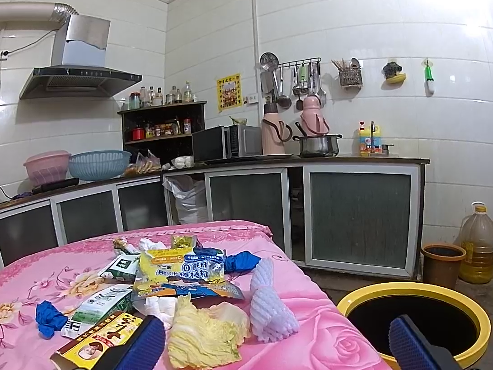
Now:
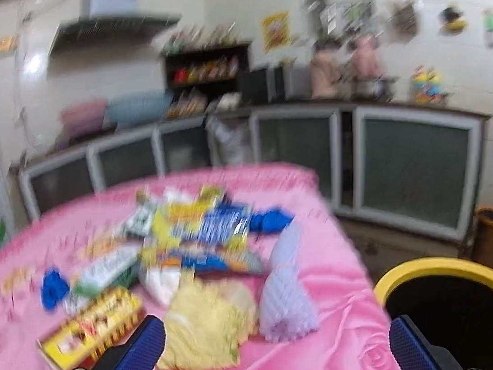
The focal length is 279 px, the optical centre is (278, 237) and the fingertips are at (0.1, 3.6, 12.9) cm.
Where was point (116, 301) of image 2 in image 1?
[124, 322]
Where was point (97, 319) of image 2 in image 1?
[110, 334]
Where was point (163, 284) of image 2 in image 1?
[162, 309]
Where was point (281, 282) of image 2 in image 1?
[266, 295]
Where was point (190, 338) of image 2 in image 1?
[197, 342]
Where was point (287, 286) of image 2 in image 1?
[271, 297]
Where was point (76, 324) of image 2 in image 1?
[91, 338]
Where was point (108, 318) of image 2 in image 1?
[120, 333]
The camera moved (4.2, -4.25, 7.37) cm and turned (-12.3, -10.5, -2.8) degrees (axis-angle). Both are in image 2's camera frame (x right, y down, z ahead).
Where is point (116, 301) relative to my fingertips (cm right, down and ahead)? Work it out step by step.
Match in image 1: (124, 322)
Lens distortion: large, but it has little effect on this depth
Without the rotation = (124, 322) rotated by (12.3, 10.5, 2.8) degrees = (187, 250)
Shift in x = 187 − 116 = 71 px
Pixels from centre = 187 − 278 = -91 px
Depth = (focal length × move right − pixels from centre × move ahead) ÷ shift = (279 × 4.2 − (-91) × 7.37) ÷ 71 = (1171.8 − (-670.67)) ÷ 71 = 1842.47 ÷ 71 = 26.0 cm
Right of the camera ≈ -17.5 cm
Down from the camera ≈ 6.9 cm
Offset = (right, down, depth) − fingertips = (-17.5, 6.9, 26.0) − (0.1, 3.6, 12.9) = (-17.6, 3.3, 13.1) cm
If I closed now, would that point be between the fingertips? no
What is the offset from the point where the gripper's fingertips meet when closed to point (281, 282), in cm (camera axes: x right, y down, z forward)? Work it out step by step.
Match in image 1: (266, 295)
Lens distortion: small
Without the rotation = (266, 295) rotated by (12.3, 10.5, 2.8) degrees = (316, 235)
Shift in y = 235 − 282 = -47 px
Pixels from centre = 235 − 237 = -2 px
Depth = (focal length × move down − pixels from centre × move ahead) ÷ shift = (279 × (-4.25) − (-2) × 7.37) ÷ (-47) = (-1185.75 − (-14.74)) ÷ (-47) = -1171.01 ÷ (-47) = 24.9 cm
Right of the camera = (x − centre x) × depth ÷ focal length = (281 − 278) × 24.9 ÷ 279 = 0.3 cm
Down from the camera = (y − centre y) × depth ÷ focal length = (282 − 237) × 24.9 ÷ 279 = 4.0 cm
Offset = (right, down, depth) − fingertips = (0.3, 4.0, 24.9) − (0.1, 3.6, 12.9) = (0.2, 0.4, 12.0) cm
If I closed now, would that point be between the fingertips? no
